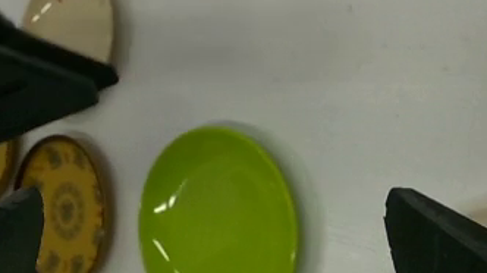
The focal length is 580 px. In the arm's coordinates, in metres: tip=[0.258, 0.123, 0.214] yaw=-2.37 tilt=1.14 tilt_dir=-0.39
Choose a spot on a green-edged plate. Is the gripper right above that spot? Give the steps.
Green-edged plate: at (219, 226)
Where the gripper would land: (482, 196)
Error right in the picture ≈ -0.187 m
Error up in the picture ≈ -0.020 m
Picture right, in the arm's axes = (cos(yaw), sin(yaw)) = (cos(-2.37), sin(-2.37)) = (-0.717, -0.697)
Picture up, in the arm's axes = (-sin(yaw), cos(yaw)) = (0.697, -0.717)
Move = error right * picture right + error up * picture up = -0.187 * (-0.717, -0.697) + (-0.020) * (0.697, -0.717) = (0.120, 0.145) m
Target = tip + move = (0.258, 0.123) + (0.120, 0.145) = (0.378, 0.268) m
Length of the move = sqrt(0.120^2 + 0.145^2) = 0.188 m
Lined up (within 0.02 m)? 0.188 >= 0.02, so no
